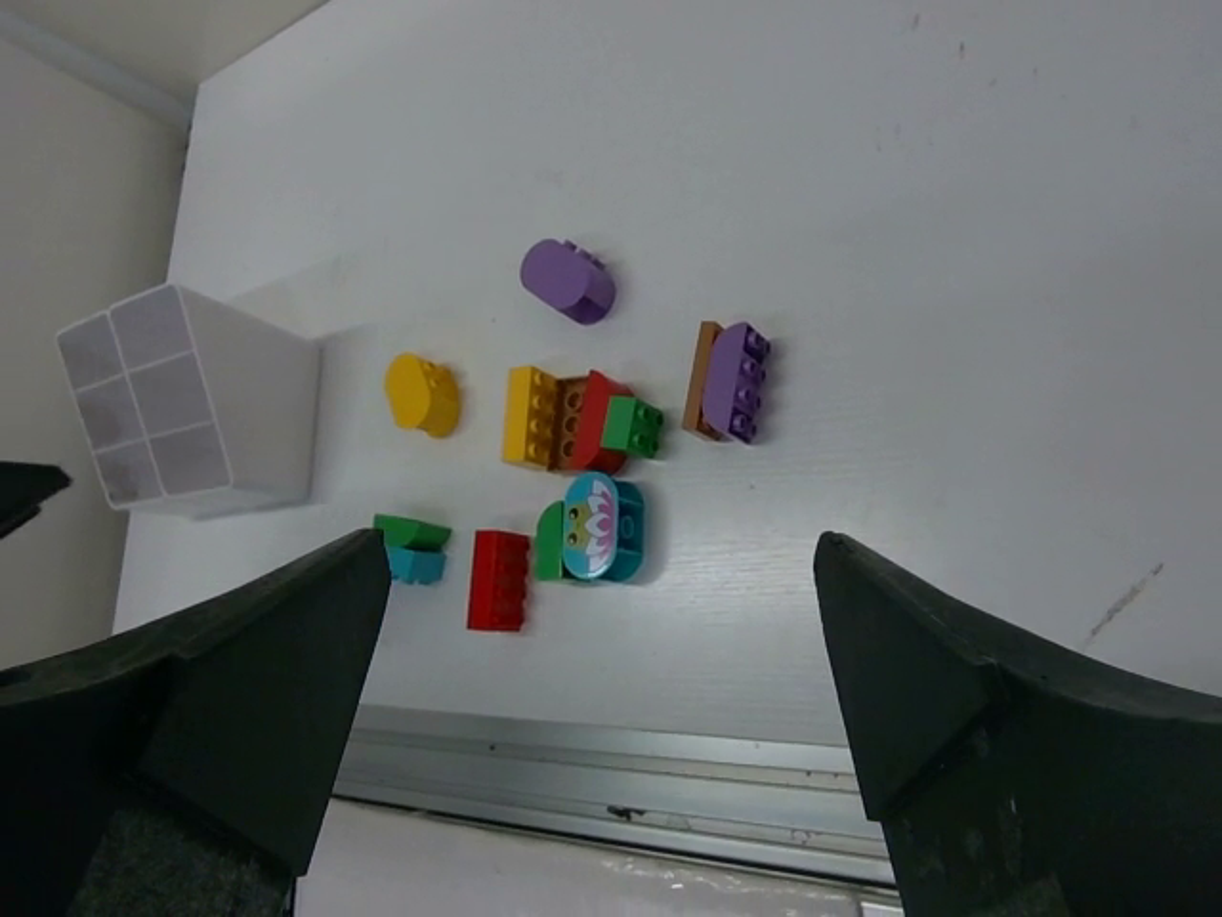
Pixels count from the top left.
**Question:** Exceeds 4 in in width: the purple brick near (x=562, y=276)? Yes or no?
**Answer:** no

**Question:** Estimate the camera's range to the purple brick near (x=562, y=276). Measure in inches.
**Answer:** 19.1 in.

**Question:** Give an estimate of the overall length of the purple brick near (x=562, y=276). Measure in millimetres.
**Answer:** Looks like 66 mm.

